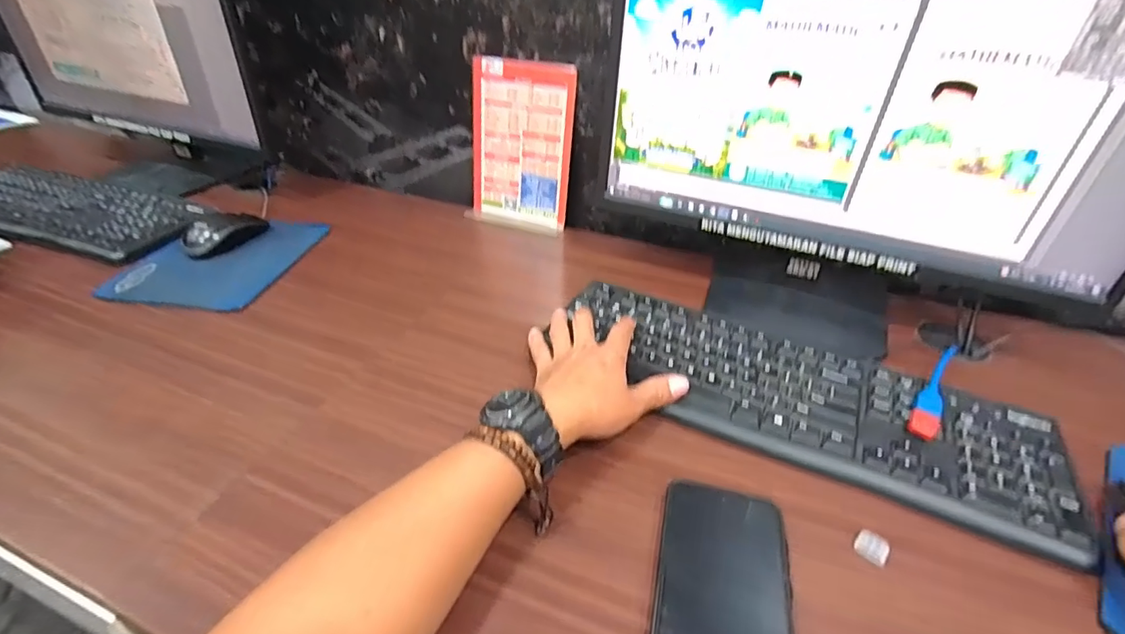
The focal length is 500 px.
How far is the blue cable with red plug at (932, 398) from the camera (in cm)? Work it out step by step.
Edge pixels: (949, 345), (926, 440)
Actual size ~ 8.4 cm
Size in pixels = sqrt((949 - 926)**2 + (440 - 345)**2) = 98 px
Depth = focal length * actual size / size in pixels = 500 * 8.4 / 98 = 42.9 cm
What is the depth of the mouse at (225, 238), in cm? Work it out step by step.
Edge pixels: (183, 248), (266, 220)
Actual size ~ 11.2 cm
Size in pixels = sqrt((266 - 183)**2 + (248 - 220)**2) = 88 px
Depth = focal length * actual size / size in pixels = 500 * 11.2 / 88 = 63.6 cm
